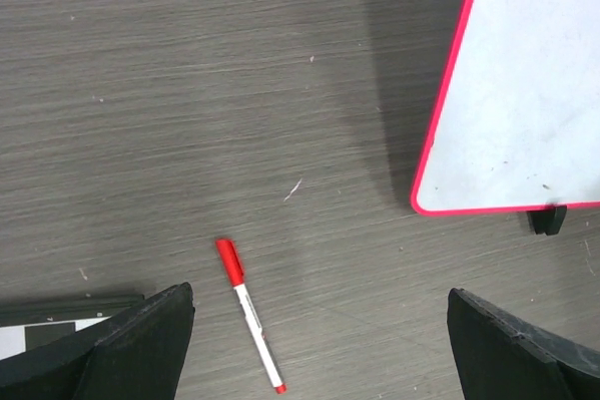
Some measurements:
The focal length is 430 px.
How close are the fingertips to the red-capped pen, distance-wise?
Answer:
approximately 23.0 cm
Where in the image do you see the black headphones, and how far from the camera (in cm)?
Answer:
not in view
